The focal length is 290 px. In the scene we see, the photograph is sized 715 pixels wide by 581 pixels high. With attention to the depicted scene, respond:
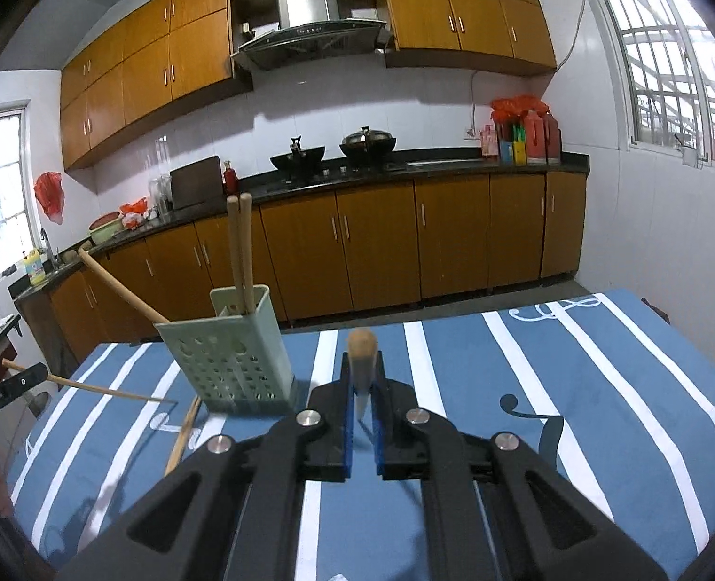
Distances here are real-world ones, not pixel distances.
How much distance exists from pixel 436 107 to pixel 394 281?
1.21 meters

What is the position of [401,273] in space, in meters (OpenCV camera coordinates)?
(0.231, -0.088, 1.516)

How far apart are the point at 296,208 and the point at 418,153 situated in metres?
0.95

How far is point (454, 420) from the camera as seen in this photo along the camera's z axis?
0.27 metres

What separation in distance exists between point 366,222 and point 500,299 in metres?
0.91

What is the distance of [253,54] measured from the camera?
1.11m

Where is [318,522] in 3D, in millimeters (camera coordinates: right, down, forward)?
(-35, 201, 189)

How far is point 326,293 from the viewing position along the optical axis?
154.5 cm

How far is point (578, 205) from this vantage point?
1.34 meters

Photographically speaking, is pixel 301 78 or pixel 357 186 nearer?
pixel 357 186

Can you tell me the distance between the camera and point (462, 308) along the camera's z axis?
5.126 feet

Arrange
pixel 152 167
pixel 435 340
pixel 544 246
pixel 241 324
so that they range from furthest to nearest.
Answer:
pixel 152 167 > pixel 544 246 > pixel 435 340 > pixel 241 324

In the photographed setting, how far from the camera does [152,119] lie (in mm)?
1282

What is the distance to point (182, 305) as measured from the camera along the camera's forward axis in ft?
4.96

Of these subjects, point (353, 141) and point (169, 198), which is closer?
point (353, 141)

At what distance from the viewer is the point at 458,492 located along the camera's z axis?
49 millimetres

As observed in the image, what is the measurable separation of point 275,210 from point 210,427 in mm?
1183

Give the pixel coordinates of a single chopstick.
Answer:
(361,355)
